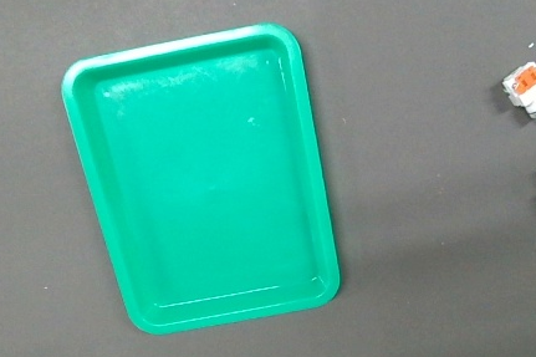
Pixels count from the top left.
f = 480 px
**Question:** For my lab report, what is the width of the green tray?
Options: 186 mm | 264 mm
**Answer:** 264 mm

**Question:** What's the depth of the green tray in this frame?
Options: 4440 mm | 2229 mm | 562 mm | 1119 mm
**Answer:** 562 mm

